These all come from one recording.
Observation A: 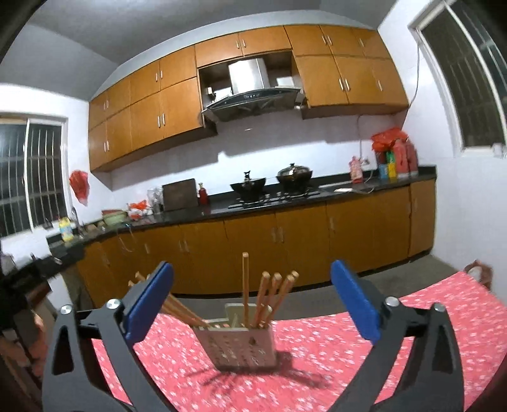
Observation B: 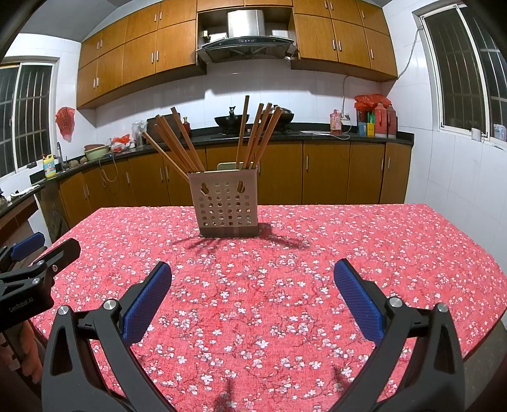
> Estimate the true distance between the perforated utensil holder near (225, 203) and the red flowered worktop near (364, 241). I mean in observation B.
0.30 meters.
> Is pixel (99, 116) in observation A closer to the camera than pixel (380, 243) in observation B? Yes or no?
No.
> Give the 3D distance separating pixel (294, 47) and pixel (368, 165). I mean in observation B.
1.26 meters.
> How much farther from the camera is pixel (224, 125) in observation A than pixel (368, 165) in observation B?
0.42 meters.
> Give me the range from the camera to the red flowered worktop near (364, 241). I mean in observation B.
0.36 meters.
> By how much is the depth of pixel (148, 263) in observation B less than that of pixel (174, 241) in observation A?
1.19 meters.
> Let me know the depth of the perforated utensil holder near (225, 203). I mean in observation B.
0.38 meters.
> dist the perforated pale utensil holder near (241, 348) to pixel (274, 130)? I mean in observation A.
1.88 meters.
